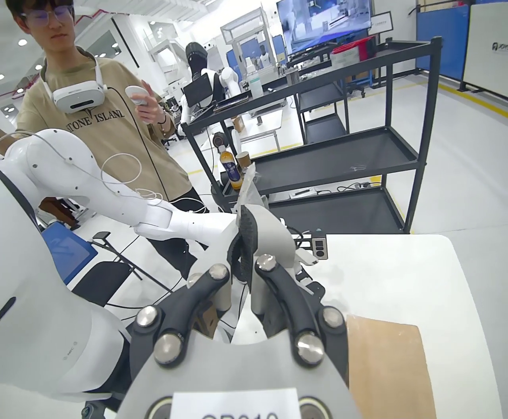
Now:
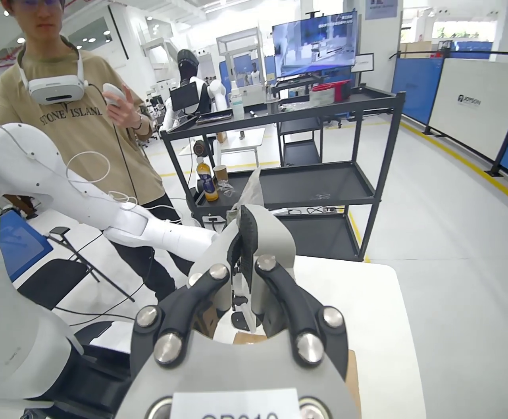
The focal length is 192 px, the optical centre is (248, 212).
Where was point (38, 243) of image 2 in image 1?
[84, 250]
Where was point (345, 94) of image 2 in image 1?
[371, 51]
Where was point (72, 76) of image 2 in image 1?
[91, 82]
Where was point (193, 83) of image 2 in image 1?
[205, 75]
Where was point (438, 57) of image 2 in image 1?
[462, 5]
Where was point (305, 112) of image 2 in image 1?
[329, 76]
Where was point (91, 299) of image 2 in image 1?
[137, 296]
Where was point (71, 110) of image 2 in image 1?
[95, 115]
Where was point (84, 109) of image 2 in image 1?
[107, 113]
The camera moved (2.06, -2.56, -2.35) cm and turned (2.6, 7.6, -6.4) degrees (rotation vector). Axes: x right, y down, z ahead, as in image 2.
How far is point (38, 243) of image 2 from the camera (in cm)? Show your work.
Match in image 1: (84, 250)
Lens distortion: too large to triangulate
Depth by eye ≈ 110.2 cm
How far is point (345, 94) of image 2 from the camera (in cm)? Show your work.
Match in image 1: (371, 51)
Lens distortion: too large to triangulate
Depth by eye ≈ 64.4 cm
